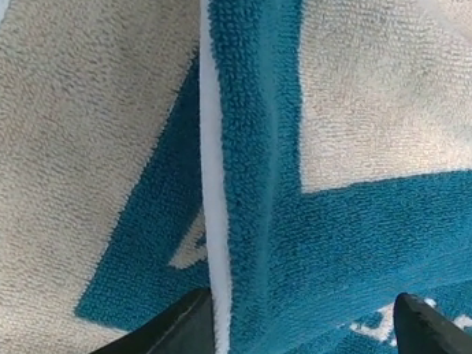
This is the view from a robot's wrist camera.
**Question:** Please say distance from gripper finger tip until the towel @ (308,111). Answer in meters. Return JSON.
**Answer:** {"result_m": 0.064}

